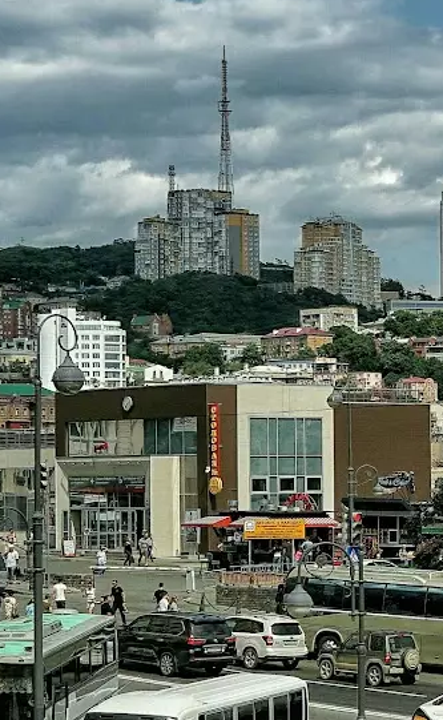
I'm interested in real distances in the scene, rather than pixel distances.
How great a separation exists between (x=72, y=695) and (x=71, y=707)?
9.3 inches

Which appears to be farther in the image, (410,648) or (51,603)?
(51,603)

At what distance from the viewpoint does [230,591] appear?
6943 centimetres

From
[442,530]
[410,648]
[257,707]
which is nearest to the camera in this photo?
[257,707]

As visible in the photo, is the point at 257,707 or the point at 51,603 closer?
the point at 257,707

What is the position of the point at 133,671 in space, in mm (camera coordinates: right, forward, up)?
(-2450, 51187, -8697)

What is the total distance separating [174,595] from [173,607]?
1114 centimetres

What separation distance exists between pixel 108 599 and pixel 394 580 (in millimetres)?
10230

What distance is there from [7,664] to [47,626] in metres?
2.09

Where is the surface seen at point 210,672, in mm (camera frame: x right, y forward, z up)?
(-293, 50894, -8677)

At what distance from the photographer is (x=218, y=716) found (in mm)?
31713

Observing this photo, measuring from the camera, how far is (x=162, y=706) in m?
30.9

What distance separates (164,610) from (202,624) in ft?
19.8

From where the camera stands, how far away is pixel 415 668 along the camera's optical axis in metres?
50.8

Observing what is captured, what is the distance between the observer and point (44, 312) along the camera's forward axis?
3421 cm

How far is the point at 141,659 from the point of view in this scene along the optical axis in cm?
5114

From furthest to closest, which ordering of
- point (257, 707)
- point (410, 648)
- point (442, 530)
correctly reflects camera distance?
point (442, 530), point (410, 648), point (257, 707)

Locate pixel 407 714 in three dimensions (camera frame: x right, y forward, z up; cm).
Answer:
(451, 4450, -858)

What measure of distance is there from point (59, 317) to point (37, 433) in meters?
1.97

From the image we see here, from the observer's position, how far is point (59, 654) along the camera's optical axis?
34870 mm

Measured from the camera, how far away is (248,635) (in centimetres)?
5152

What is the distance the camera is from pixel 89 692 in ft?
121
